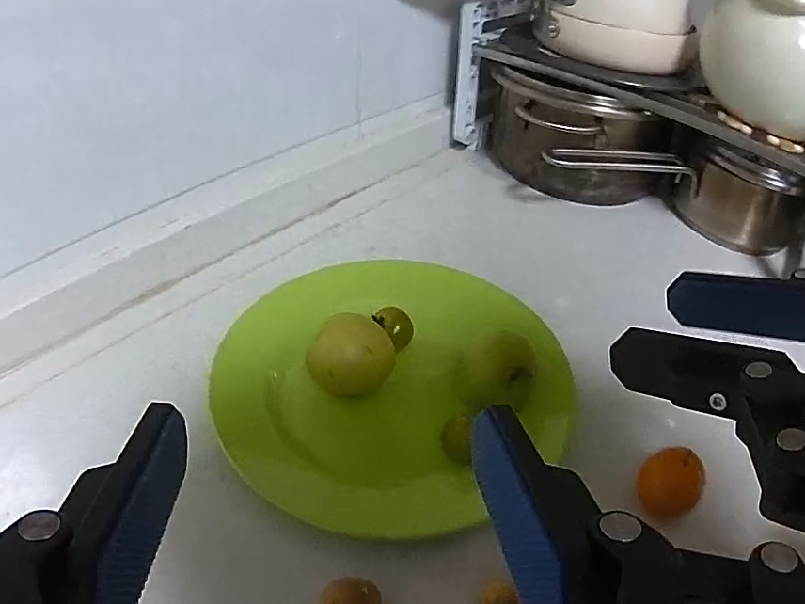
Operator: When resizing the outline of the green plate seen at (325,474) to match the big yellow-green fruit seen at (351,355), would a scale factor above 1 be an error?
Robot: yes
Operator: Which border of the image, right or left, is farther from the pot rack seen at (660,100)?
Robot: left
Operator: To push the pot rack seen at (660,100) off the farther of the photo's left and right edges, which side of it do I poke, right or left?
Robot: right
